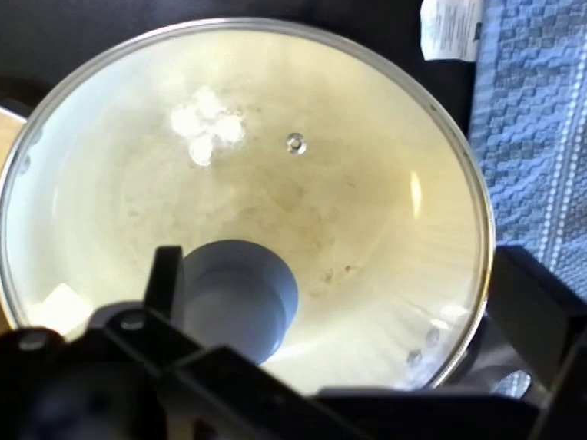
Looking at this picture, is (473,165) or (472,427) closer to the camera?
(472,427)

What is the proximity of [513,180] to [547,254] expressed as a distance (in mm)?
60

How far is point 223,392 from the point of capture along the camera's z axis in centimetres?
8.7

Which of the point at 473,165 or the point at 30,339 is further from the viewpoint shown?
the point at 473,165

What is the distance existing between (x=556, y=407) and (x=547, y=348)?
0.177 feet

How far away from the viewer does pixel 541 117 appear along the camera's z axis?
342mm

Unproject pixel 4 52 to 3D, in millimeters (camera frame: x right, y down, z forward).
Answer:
(-171, -100, 319)

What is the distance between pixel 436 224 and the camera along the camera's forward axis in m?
0.33

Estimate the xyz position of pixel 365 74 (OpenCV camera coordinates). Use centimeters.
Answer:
(3.5, -7.3, 28.8)

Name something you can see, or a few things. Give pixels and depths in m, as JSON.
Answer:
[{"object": "knob", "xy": [238, 297], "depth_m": 0.246}]

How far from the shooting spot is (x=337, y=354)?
39.5 cm

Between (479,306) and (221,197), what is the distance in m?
0.16

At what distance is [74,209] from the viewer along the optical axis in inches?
13.73

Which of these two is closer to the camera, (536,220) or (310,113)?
(310,113)

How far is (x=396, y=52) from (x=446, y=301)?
145mm

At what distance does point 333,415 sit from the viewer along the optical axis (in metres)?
0.08

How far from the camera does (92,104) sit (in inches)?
11.95

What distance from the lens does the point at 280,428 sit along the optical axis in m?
0.08
